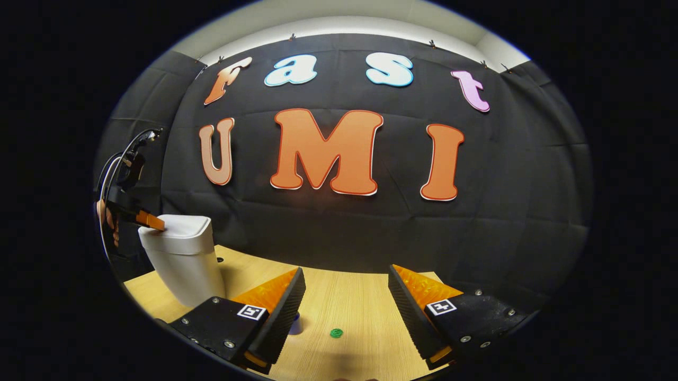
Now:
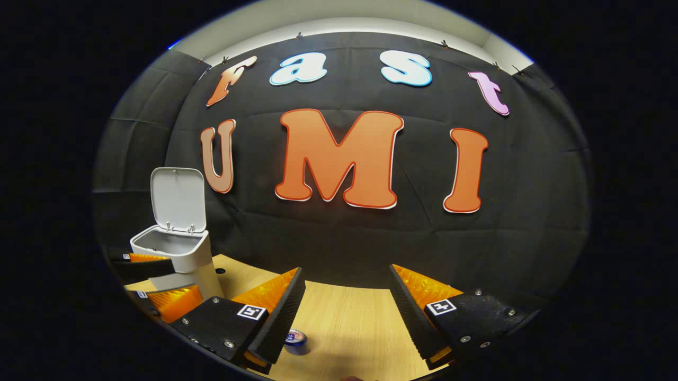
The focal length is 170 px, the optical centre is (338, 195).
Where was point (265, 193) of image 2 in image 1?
[261, 184]
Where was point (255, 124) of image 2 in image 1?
[251, 121]
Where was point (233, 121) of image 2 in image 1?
[232, 120]
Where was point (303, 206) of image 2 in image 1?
[295, 194]
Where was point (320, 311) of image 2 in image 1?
[311, 294]
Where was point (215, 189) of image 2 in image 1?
[214, 182]
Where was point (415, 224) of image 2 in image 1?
[394, 210]
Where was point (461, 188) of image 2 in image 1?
[437, 177]
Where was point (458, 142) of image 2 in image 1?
[434, 137]
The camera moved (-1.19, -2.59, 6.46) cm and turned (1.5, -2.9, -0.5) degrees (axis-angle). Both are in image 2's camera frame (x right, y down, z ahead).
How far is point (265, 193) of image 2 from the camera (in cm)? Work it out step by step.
Same point in image 1: (261, 184)
Lens distortion: small
With the camera's turn undone = (261, 184) rotated by (-1.5, 2.9, 0.5) degrees = (271, 188)
Parallax in x = 271 - 265 = 6 px, too small to triangulate
Depth ~ 50.5 cm
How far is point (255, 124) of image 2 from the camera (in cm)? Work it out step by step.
Same point in image 1: (251, 121)
Lens distortion: too large to triangulate
Depth ~ 49.5 cm
